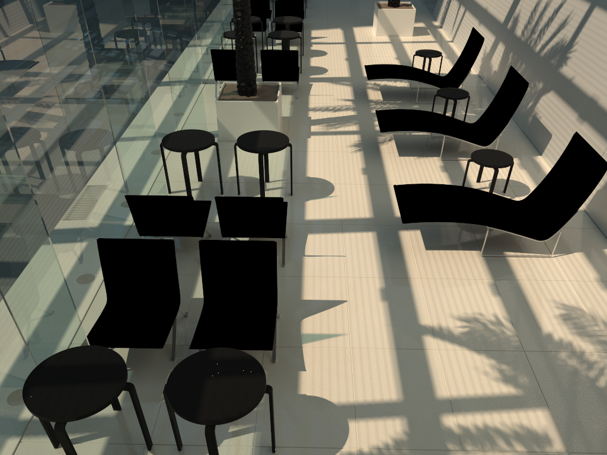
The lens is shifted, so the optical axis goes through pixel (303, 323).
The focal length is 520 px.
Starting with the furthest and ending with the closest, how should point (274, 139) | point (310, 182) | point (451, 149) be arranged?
point (451, 149)
point (310, 182)
point (274, 139)

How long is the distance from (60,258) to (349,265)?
3.00 meters

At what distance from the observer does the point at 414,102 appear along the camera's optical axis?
33.0ft

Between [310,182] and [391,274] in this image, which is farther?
[310,182]

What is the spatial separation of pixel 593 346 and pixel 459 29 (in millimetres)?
11488

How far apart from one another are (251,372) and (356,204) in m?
4.08

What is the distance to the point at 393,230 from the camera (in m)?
6.50

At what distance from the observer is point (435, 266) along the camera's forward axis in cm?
592

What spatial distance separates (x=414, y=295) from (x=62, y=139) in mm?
3734

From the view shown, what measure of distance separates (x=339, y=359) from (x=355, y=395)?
0.45 m

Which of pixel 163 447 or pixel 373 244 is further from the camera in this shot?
pixel 373 244

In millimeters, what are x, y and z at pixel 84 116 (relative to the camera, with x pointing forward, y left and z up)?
(5148, 2182, 2065)

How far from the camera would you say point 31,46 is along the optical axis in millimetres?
4155

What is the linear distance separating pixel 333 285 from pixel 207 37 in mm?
7424

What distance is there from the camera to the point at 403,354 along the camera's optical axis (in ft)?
15.9

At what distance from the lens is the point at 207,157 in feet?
26.6

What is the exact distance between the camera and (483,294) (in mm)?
5542

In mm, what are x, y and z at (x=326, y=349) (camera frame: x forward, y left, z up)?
(4887, -221, -248)

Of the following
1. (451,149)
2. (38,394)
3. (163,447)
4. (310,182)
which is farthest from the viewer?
(451,149)

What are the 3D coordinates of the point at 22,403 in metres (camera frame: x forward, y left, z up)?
(4.12, 2.24, -0.63)

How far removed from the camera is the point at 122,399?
14.5ft

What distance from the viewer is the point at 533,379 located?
4.62 metres

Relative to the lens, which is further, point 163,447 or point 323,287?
point 323,287
